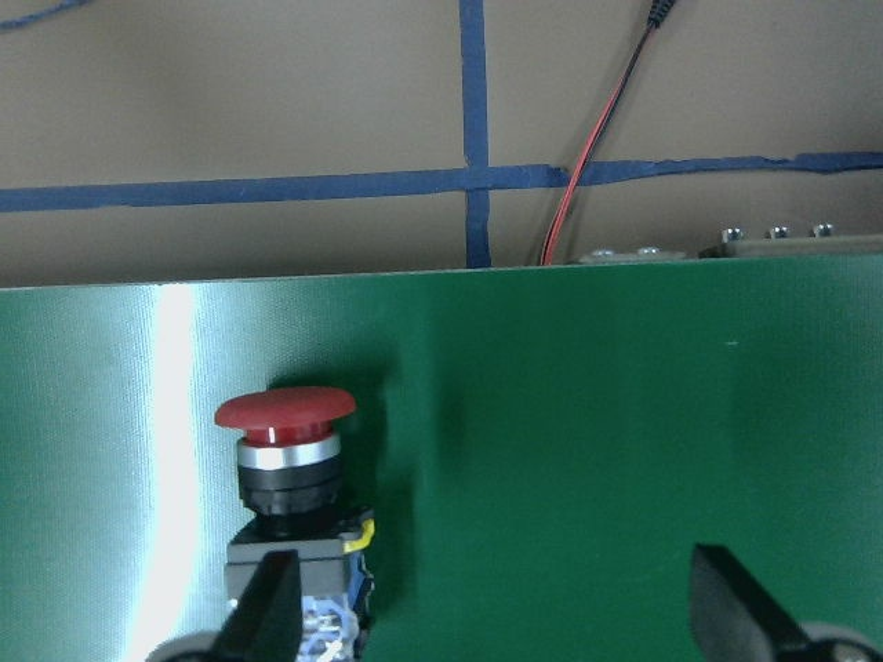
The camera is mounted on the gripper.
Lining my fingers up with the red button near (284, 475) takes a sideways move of 5.7 cm left.
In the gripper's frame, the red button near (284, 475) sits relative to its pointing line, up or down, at 1.4 cm up.
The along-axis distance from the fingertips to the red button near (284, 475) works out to 2.5 cm.
